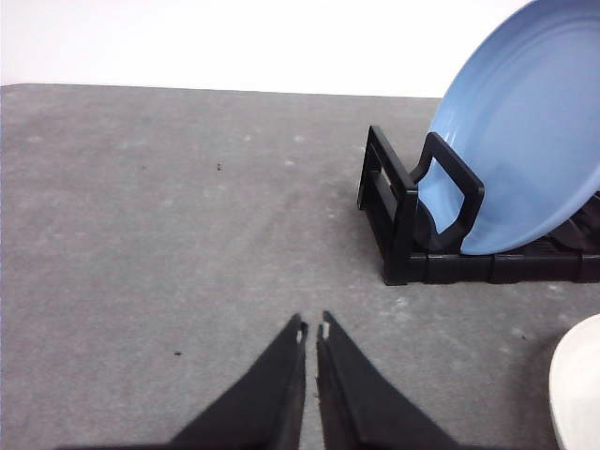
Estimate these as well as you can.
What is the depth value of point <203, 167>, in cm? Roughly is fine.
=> 46
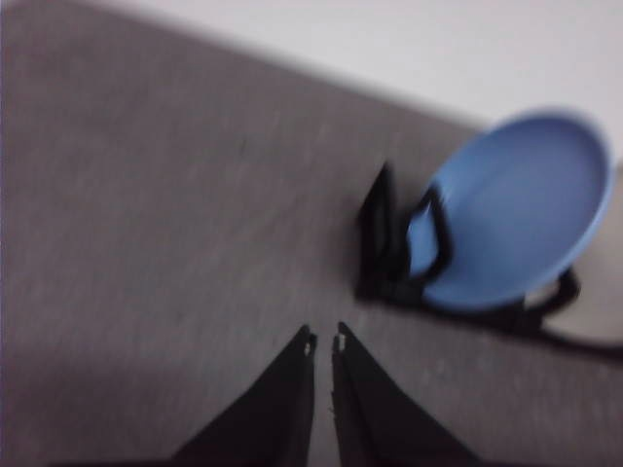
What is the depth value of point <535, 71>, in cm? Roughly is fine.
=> 71
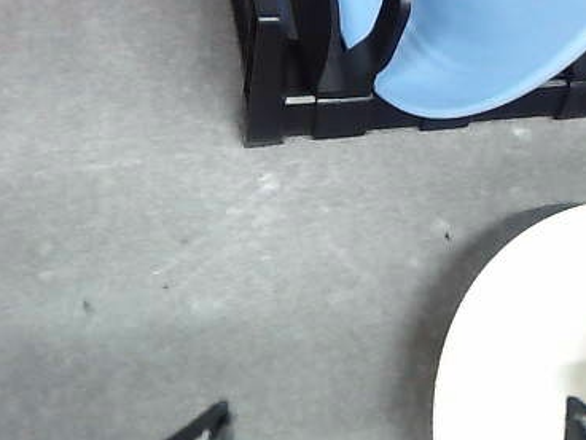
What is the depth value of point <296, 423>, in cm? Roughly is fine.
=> 27
